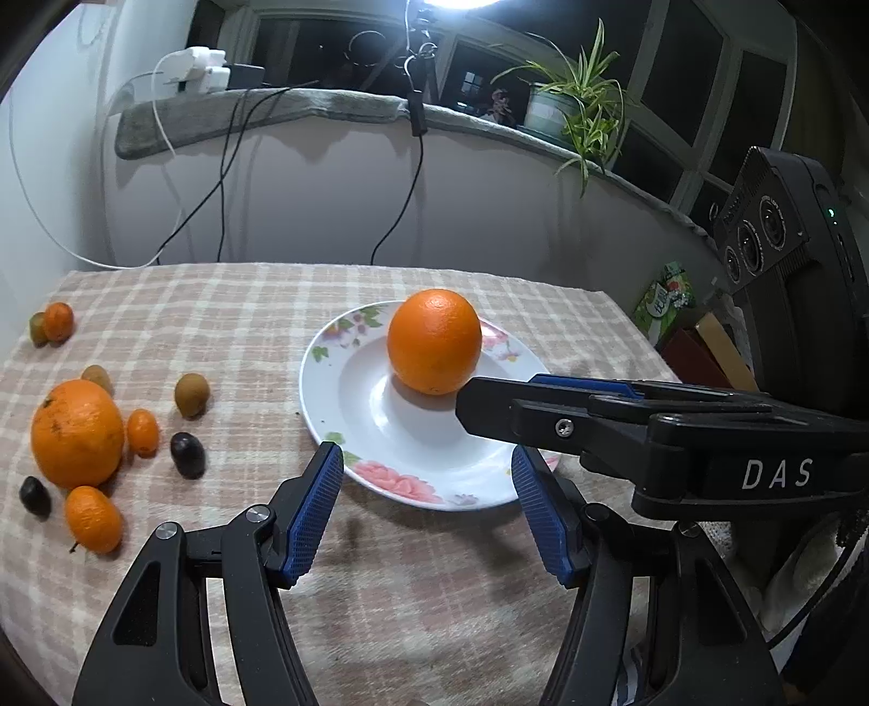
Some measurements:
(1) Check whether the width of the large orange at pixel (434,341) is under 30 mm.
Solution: no
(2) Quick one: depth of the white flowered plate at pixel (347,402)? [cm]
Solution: 20.6 cm
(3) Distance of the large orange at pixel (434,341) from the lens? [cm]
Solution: 20.5 cm
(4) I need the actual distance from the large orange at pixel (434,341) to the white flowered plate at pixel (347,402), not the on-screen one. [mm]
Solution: 67 mm
